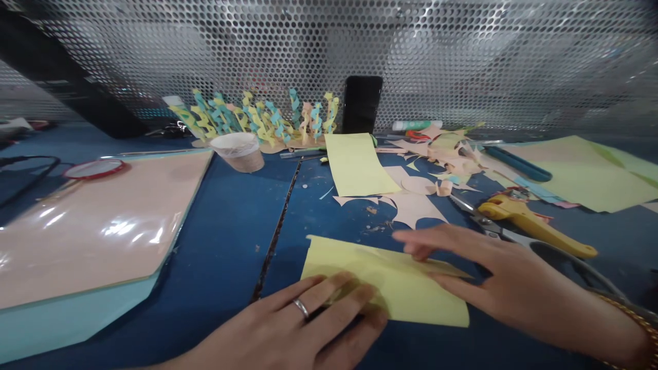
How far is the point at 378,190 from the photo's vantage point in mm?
272

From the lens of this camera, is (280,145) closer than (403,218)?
No

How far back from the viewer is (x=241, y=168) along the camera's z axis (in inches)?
11.42

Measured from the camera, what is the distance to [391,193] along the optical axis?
0.878ft

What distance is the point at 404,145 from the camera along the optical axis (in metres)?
0.373

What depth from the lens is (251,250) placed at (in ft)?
0.634

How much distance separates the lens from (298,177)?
298 mm

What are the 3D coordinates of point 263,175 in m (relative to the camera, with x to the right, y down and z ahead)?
(-0.125, -0.022, 0.299)

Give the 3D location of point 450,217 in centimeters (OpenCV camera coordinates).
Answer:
(17.2, 6.4, 23.3)

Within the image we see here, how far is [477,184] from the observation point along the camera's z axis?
0.292 meters

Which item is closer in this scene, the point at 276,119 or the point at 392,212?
the point at 392,212

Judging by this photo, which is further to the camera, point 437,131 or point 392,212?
point 437,131

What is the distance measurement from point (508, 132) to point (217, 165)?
0.743 m

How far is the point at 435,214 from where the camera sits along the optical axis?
238mm

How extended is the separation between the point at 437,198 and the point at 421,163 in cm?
12.0

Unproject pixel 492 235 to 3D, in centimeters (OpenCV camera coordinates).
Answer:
(20.3, 8.5, 20.5)

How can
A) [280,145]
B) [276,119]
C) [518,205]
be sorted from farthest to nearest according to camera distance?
[280,145]
[276,119]
[518,205]

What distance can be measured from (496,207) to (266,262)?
0.316 metres

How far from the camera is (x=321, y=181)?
290 millimetres

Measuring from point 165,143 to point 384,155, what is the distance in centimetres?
52.5

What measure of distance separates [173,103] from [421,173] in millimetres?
534

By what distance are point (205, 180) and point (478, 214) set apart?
1.449 ft

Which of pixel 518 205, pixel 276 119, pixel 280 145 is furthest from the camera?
pixel 280 145
